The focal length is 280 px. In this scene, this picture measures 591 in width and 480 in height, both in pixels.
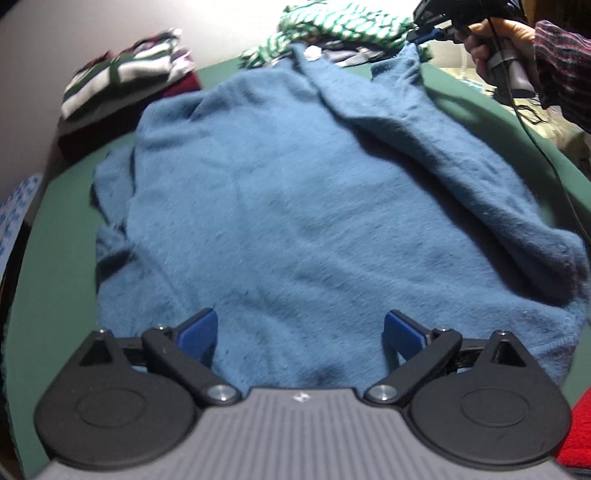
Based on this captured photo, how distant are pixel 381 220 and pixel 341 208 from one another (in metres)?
0.03

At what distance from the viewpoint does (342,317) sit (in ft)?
0.53

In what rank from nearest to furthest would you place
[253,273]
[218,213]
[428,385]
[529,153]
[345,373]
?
[428,385]
[345,373]
[253,273]
[218,213]
[529,153]

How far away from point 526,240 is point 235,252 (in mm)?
211

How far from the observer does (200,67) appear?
50.2 cm

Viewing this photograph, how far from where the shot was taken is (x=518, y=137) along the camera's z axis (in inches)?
11.08

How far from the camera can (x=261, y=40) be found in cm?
51.2

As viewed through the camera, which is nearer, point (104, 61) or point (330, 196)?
point (330, 196)

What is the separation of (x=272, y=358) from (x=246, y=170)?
0.17 m

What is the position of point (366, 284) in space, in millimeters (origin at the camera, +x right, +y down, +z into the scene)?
(40, 24, 173)

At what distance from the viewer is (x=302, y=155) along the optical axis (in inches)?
9.99

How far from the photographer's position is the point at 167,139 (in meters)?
0.29

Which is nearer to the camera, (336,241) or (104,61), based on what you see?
(336,241)

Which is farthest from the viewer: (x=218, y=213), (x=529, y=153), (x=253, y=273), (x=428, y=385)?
(x=529, y=153)

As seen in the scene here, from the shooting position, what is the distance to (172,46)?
0.34m

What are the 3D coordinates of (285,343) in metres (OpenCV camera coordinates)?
(-0.011, 0.057, 0.154)

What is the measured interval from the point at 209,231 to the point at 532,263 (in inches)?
9.74

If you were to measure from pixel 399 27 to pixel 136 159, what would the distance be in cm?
50.6

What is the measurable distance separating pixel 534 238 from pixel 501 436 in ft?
0.55

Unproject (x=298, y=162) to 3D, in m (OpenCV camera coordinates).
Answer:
(-0.006, -0.078, 0.248)

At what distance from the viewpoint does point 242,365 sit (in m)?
0.15

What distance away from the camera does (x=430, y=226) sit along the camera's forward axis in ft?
0.64

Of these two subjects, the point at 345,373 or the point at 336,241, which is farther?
the point at 336,241
